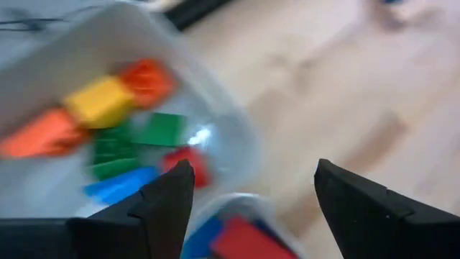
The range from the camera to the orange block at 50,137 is 16.6 cm.
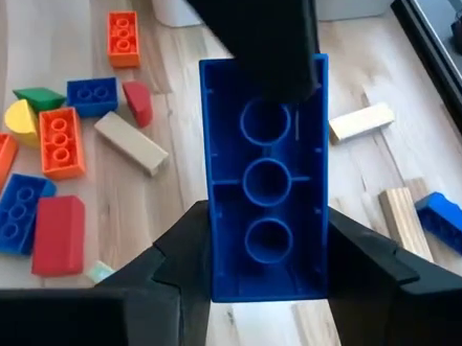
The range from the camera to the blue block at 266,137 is 8.9 cm.
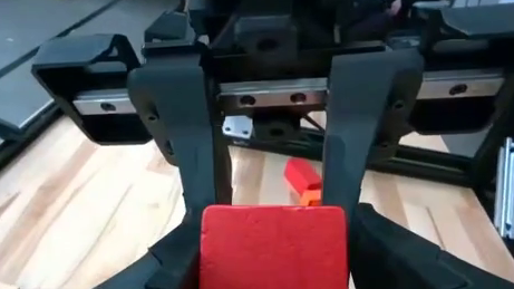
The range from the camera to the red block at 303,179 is 52.8 cm.
